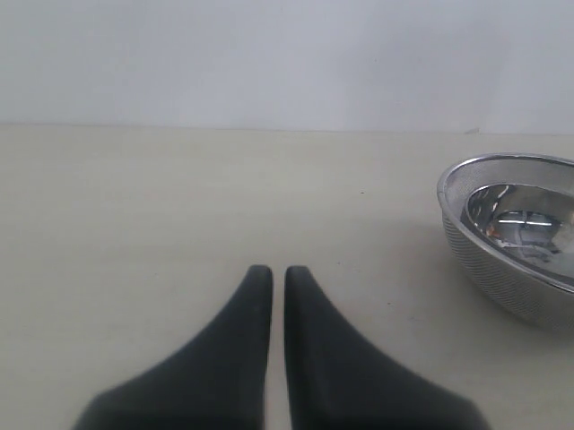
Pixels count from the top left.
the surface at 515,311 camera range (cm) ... 35.2
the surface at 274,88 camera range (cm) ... 65.1
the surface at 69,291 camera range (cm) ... 37.5
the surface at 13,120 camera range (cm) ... 65.0
